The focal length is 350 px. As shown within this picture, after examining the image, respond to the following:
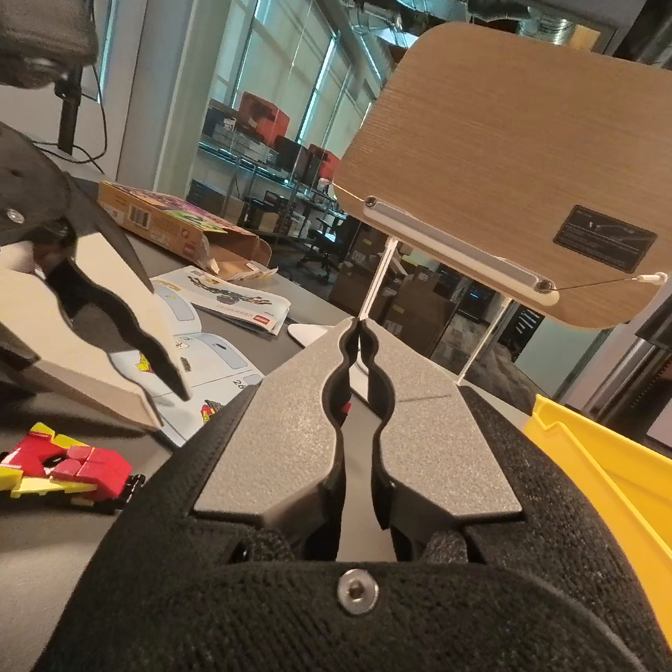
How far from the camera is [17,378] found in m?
0.192

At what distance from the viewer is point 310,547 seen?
0.171 metres

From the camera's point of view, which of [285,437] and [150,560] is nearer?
[150,560]

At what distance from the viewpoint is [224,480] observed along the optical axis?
71 millimetres

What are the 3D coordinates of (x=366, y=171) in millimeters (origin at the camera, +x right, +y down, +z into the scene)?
(36, -182, 397)

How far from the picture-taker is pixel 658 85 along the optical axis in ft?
0.983

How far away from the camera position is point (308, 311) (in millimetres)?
508

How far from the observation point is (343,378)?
105 mm

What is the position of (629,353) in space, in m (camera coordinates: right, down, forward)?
(3.143, 0.201, 3.455)

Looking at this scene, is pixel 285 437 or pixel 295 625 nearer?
pixel 295 625

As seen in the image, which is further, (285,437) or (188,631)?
(285,437)

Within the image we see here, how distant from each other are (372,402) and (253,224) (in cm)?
453.7

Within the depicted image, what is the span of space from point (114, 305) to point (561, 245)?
1.148ft

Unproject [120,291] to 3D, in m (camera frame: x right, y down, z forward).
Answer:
(-0.114, -0.022, 0.195)

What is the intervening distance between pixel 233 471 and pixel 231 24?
489.3cm

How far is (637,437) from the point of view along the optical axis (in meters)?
2.206

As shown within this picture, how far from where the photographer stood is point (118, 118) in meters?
3.136

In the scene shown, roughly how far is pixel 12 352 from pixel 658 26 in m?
3.471

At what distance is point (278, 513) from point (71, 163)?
0.870 m

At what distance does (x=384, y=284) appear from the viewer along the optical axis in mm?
2959

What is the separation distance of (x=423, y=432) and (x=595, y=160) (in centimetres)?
36.6
